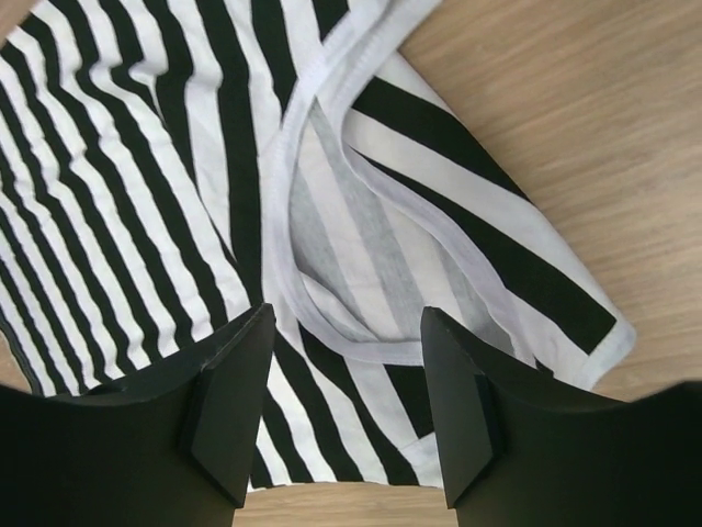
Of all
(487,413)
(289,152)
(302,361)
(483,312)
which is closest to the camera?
(487,413)

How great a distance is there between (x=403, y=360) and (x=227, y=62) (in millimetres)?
200

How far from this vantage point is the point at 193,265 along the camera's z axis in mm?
296

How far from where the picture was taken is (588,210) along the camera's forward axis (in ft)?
0.628

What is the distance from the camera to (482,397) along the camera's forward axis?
0.079 metres

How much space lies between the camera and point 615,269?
19.2cm

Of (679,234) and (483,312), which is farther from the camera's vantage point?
(483,312)

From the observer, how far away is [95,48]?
0.291 m

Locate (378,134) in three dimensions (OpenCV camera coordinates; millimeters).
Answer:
(14, -66, 222)

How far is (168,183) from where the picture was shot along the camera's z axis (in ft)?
0.953

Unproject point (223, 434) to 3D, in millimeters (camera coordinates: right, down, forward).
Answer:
(-28, 37, 93)

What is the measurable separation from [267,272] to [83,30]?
0.709 ft

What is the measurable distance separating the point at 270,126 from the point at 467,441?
208 millimetres

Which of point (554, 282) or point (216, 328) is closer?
point (554, 282)

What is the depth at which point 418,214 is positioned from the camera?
221 millimetres

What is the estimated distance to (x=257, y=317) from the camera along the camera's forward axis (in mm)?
126

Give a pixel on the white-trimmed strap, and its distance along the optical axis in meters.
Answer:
(283, 198), 0.252 meters

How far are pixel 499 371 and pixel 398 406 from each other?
6.79 inches
